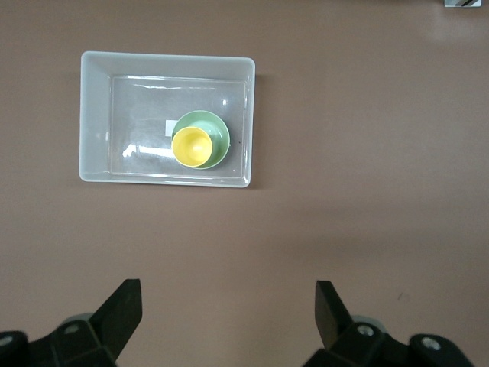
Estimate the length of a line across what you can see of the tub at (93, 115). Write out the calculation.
Real size ~ 26.1 cm
Edges: (163, 183), (169, 55)
Size in the image = sqrt((169 - 163)**2 + (183 - 55)**2) = 128 px
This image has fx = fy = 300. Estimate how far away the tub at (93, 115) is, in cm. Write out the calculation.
Distance from the camera = focal length * real size / size in the image = 300 * 26.1 / 128 = 61.2 cm
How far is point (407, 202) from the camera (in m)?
0.662
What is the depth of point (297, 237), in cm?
66.1
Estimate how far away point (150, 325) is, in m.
0.664
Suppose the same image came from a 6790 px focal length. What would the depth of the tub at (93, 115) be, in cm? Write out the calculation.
Distance from the camera = focal length * real size / size in the image = 6790 * 26.1 / 128 = 1384.5 cm
